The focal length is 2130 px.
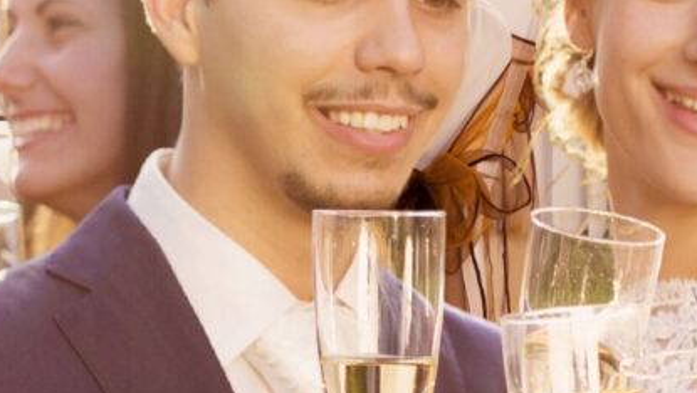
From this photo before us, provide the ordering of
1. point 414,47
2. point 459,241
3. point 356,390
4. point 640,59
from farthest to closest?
1. point 459,241
2. point 640,59
3. point 414,47
4. point 356,390

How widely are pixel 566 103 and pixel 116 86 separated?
491mm

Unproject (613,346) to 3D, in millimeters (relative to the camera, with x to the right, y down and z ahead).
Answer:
(160, 91, 1281)

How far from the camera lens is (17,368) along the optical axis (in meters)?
1.64

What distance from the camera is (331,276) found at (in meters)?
1.33

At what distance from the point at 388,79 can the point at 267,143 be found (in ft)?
0.38

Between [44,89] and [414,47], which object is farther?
[44,89]

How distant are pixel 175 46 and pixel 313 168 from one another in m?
0.18

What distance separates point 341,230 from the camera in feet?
4.42

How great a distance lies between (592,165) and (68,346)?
845 millimetres

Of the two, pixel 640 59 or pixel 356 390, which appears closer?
pixel 356 390

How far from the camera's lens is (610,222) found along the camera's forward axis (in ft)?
4.77

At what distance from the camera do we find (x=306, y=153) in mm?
1710

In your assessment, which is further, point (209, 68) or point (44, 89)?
point (44, 89)

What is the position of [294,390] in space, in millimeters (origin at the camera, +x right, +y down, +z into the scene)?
(-43, 156, 1716)

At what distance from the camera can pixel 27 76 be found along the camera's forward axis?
2.35 m

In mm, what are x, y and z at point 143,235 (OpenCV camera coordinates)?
(-163, 32, 1716)

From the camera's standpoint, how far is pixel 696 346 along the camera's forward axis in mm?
2195

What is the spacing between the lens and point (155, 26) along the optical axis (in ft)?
5.97

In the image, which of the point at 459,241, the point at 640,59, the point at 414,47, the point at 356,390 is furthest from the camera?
the point at 459,241

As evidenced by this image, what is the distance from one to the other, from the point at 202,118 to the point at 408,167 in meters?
0.18

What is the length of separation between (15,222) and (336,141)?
107 centimetres
